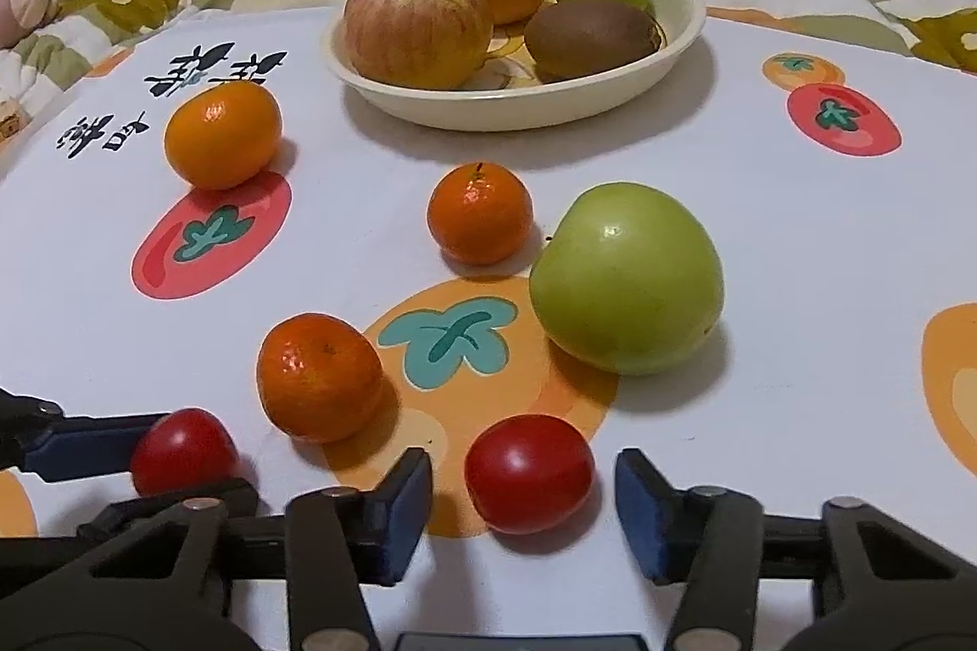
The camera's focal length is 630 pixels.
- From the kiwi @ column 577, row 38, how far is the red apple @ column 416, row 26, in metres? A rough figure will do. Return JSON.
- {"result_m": 0.07}
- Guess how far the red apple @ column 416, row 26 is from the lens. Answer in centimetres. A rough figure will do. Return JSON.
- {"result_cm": 25}
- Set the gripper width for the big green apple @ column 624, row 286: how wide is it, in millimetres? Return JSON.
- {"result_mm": 52}
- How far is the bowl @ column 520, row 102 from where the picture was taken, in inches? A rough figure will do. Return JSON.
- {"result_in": 10}
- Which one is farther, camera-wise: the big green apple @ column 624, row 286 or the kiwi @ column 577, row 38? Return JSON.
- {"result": "kiwi"}
